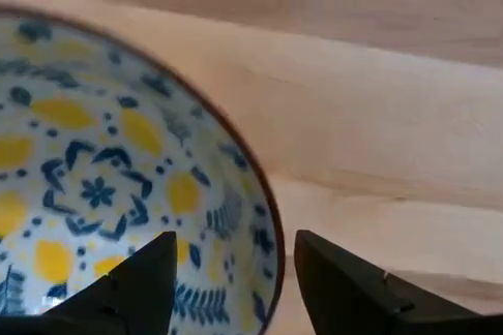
the cream blue-and-yellow floral bowl at <55, 153> separation from fingertips (cm) = 8.0
